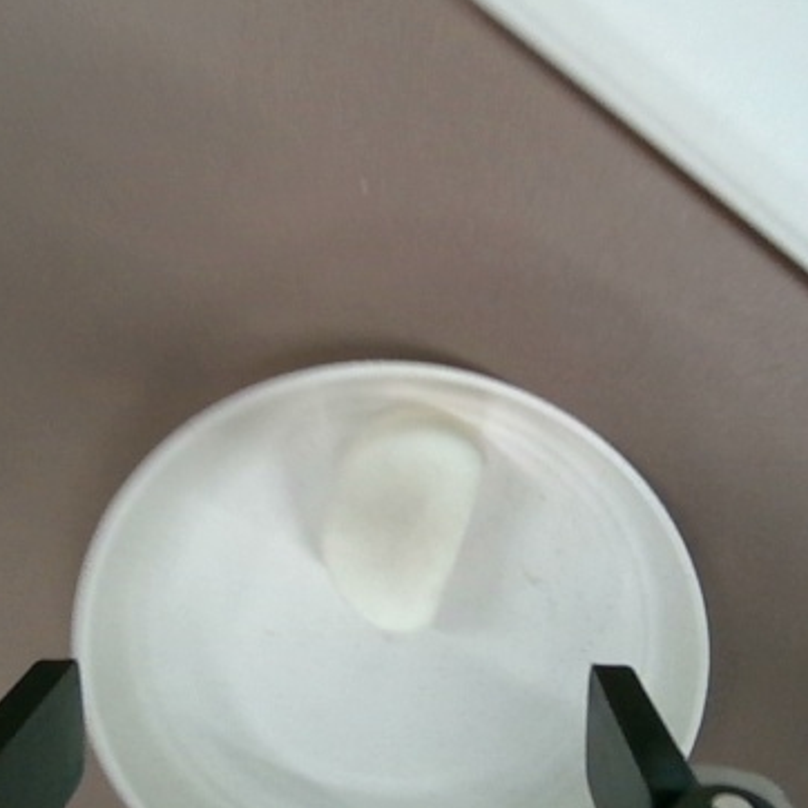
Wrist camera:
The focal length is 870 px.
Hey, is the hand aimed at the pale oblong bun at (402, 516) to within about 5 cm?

yes

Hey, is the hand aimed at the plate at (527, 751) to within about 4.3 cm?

no

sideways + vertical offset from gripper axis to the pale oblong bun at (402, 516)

The gripper should go 14 mm right and 21 mm up.

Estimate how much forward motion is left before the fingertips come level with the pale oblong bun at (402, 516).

74 mm more.

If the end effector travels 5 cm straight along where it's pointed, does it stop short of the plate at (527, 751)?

yes

